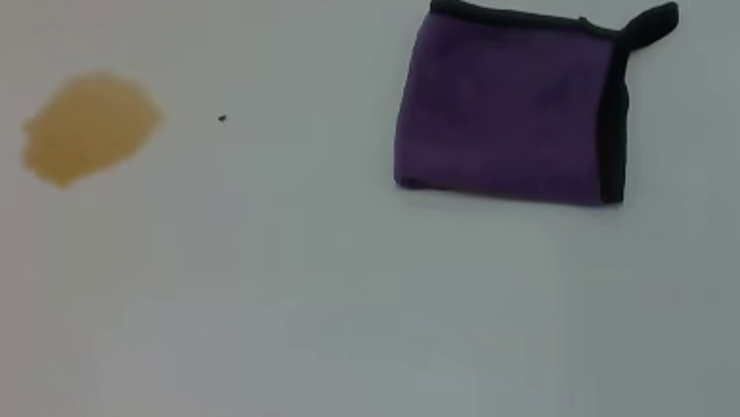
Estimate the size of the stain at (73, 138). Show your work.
Physical size: about 7.0 cm
Endpoints: (30, 171), (142, 87)
Apparent size = sqrt((142 - 30)^2 + (171 - 87)^2) = 140 px
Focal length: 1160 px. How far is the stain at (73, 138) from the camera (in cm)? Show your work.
Distance = focal length * physical size / apparent size = 1160 * 7.0 / 140 = 58.0 cm
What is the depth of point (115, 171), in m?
0.579
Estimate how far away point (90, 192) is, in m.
0.572
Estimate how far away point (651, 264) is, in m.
0.552
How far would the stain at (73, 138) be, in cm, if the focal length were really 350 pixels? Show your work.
Distance = focal length * physical size / apparent size = 350 * 7.0 / 140 = 17.5 cm
